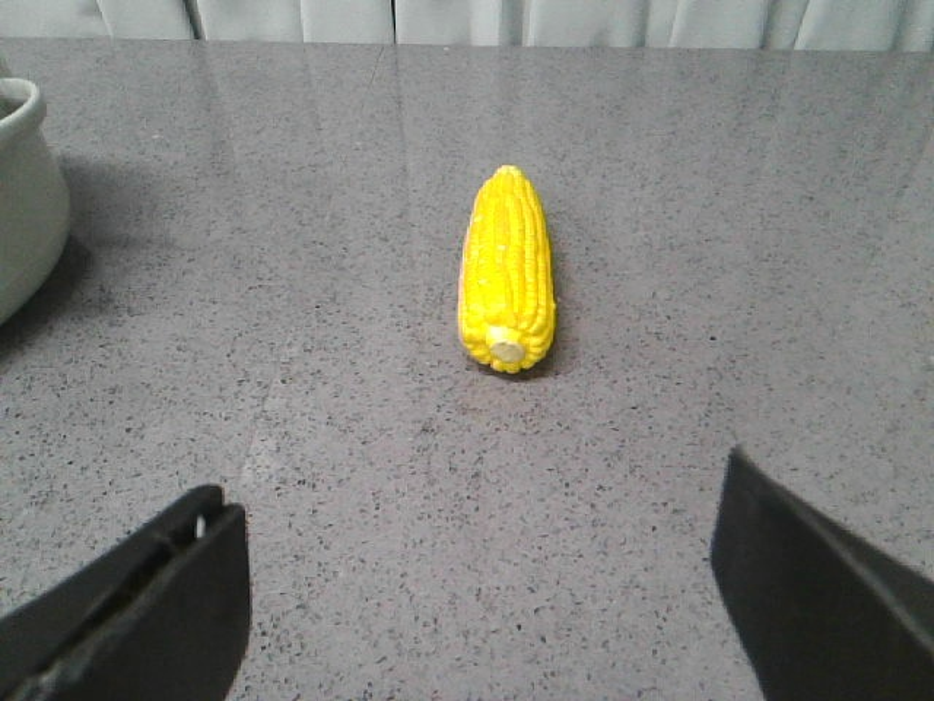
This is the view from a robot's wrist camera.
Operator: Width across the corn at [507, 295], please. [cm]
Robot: Probably around 4.8 cm.
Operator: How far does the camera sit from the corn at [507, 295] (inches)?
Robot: It's roughly 14.1 in from the lens.
